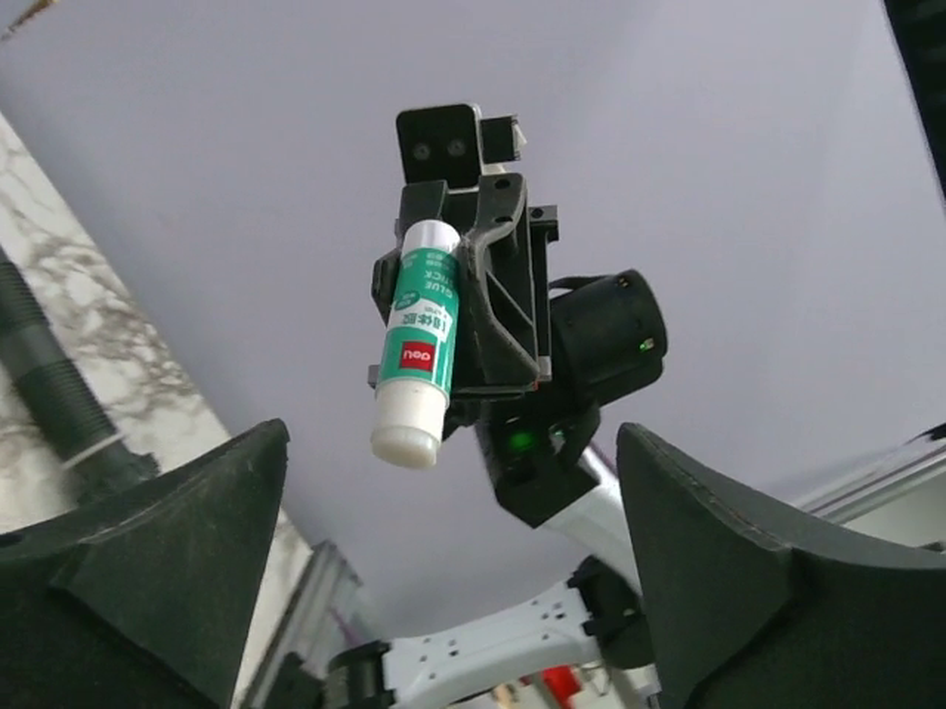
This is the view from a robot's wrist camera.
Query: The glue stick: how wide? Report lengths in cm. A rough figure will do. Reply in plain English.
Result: In reality, the glue stick is 2 cm wide.
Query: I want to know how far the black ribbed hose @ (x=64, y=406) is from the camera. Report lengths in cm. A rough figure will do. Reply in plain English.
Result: Along the camera's viewing axis, the black ribbed hose @ (x=64, y=406) is 50 cm out.
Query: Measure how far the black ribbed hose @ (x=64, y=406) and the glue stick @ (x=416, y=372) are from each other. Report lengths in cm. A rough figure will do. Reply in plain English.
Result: The glue stick @ (x=416, y=372) lies at a distance from the black ribbed hose @ (x=64, y=406) of about 49 cm.
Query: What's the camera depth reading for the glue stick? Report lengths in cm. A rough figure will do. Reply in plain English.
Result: From where the picture was taken, the glue stick is about 15 cm away.
